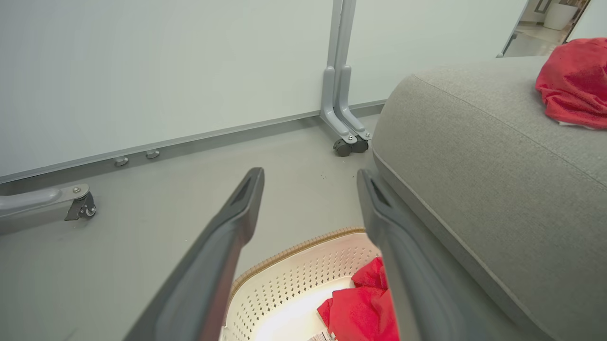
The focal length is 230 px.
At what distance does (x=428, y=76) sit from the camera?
0.484 metres

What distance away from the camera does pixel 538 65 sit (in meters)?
0.472

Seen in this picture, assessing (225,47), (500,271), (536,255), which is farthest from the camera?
(225,47)

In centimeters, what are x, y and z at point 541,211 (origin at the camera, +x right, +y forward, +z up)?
(32.8, 30.5, -7.0)

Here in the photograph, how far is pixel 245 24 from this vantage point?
58.0 cm

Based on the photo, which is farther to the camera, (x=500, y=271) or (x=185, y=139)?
(x=185, y=139)

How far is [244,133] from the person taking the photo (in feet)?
2.773

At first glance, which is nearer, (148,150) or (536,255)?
(536,255)

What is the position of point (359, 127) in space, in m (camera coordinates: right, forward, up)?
(0.191, 0.792, 0.116)

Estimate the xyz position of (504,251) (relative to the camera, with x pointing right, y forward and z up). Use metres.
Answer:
(0.319, 0.355, -0.144)

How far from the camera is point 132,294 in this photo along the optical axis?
1.424 feet

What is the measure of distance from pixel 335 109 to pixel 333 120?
0.256 feet

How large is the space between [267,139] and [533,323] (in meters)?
0.766

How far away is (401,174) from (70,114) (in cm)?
79.1

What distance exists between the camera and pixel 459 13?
2.794 feet

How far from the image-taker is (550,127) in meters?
0.324

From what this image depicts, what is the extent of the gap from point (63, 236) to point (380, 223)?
29.27 inches

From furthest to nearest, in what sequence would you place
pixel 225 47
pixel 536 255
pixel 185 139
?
pixel 185 139
pixel 225 47
pixel 536 255

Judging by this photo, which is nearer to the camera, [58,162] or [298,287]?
[298,287]

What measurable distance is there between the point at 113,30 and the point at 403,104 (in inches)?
25.21

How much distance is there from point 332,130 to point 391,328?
66.8 cm

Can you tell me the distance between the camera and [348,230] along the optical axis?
39.0cm

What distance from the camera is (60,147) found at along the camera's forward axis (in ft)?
1.804
